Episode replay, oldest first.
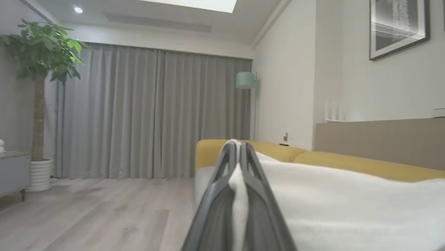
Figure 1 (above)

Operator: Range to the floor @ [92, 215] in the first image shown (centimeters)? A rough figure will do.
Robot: 187 cm
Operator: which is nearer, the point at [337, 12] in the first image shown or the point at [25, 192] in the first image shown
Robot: the point at [337, 12] in the first image shown
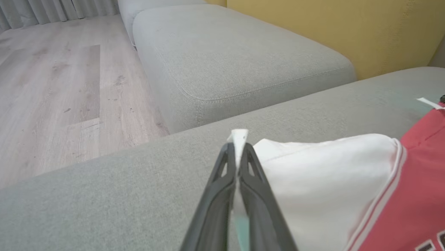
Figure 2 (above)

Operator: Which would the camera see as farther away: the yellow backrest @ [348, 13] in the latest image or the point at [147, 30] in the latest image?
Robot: the point at [147, 30] in the latest image
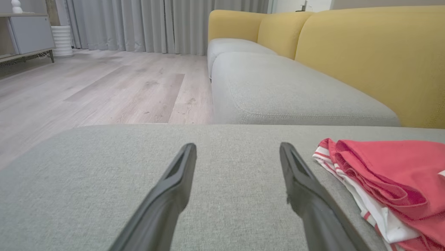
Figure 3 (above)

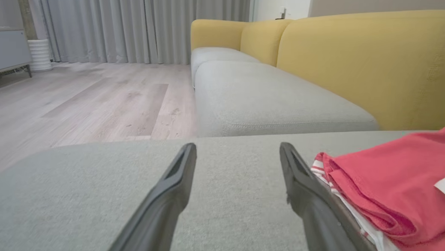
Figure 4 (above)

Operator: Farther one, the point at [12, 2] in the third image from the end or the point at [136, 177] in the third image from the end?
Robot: the point at [12, 2] in the third image from the end
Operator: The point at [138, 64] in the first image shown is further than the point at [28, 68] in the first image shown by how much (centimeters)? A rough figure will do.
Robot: 99 cm
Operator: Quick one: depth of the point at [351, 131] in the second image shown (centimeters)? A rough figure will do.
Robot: 28 cm
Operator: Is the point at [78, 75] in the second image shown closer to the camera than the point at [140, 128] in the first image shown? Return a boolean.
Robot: true
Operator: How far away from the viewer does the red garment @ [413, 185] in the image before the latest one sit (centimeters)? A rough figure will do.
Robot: 18 cm
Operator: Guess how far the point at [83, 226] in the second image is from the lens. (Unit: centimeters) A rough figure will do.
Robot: 21 cm
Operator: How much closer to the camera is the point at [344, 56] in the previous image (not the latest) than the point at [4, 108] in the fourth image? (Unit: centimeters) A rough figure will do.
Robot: 49 cm
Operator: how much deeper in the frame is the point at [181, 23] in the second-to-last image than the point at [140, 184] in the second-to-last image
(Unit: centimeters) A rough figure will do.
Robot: 308 cm
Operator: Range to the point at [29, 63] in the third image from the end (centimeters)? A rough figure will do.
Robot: 161 cm
